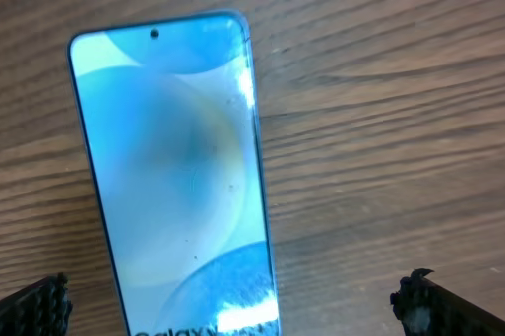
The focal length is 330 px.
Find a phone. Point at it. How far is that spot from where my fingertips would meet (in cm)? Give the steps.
Where the fingertips would meet: at (220, 295), depth ≈ 9.5 cm
Phone: at (164, 71), depth ≈ 13.4 cm
Ahead = object depth − fingertip depth = 13.4 − 9.5 = 3.9 cm
Right of the fingertips ≈ -2.4 cm
Down from the fingertips ≈ -7.9 cm
Distance = √(ahead² + right² + down²) = √(3.9² + (-2.4)² + (-7.9)²) = 9.1 cm
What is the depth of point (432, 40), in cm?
14.5
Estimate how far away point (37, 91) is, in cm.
14.4
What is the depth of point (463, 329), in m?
0.068
